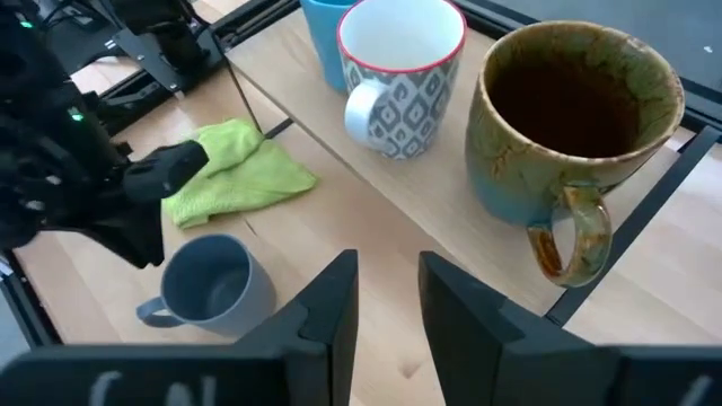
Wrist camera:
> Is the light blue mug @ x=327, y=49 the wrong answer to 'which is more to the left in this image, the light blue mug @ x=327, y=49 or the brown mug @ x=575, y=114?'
no
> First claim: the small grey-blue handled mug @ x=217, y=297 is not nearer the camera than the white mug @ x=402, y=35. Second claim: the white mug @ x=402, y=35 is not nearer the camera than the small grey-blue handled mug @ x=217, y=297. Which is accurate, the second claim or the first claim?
the first claim
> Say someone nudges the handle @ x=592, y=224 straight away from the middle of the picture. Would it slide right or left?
right
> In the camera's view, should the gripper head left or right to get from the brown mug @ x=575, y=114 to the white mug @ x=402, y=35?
left
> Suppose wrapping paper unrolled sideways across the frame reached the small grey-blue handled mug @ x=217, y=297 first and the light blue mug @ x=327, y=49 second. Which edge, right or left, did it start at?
left
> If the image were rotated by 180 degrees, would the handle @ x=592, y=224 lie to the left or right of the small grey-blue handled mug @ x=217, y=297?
left
